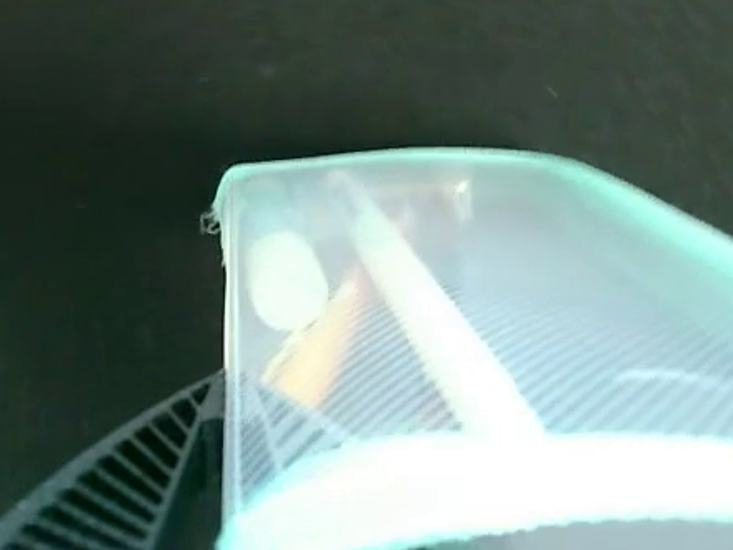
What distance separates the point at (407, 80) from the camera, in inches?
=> 9 inches
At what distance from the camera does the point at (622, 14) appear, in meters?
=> 0.24 meters
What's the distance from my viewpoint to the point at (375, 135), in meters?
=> 0.23 meters
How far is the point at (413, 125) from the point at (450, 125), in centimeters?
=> 1 centimeter
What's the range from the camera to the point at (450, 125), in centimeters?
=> 23 centimeters
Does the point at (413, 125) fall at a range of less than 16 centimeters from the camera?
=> no
